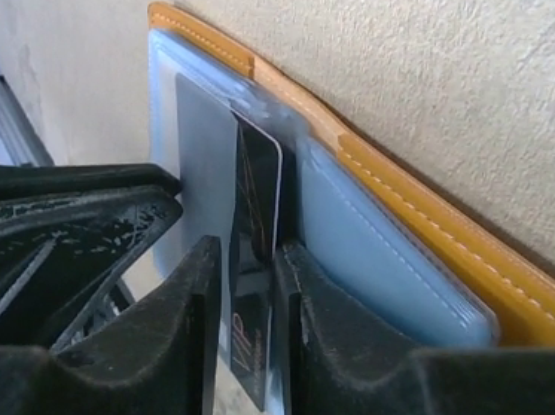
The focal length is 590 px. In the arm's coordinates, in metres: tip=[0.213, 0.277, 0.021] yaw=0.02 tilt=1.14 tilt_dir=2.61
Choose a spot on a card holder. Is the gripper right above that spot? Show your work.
Card holder: pixel (537, 311)
Spot straight below the gripper: (247, 246)
Offset right in the picture ≈ 0.073 m
Offset up in the picture ≈ 0.022 m, after correcting for the viewing angle (in raw pixels, the point is below the landing spot)
Picture right, in the arm's axes = (cos(yaw), sin(yaw)) = (cos(0.02), sin(0.02)) = (1.000, 0.020)
Picture up, in the arm's axes = (-sin(yaw), cos(yaw)) = (-0.020, 1.000)
Move = offset right × picture right + offset up × picture up = 0.073 × (1.000, 0.020) + 0.022 × (-0.020, 1.000) = (0.073, 0.023) m
New position = tip + move = (0.213, 0.277) + (0.073, 0.023) = (0.286, 0.300) m
Distance to move = √(0.073² + 0.023²) = 0.077 m
Lined up (within 0.02 m)? 0.077 ≥ 0.02, so no
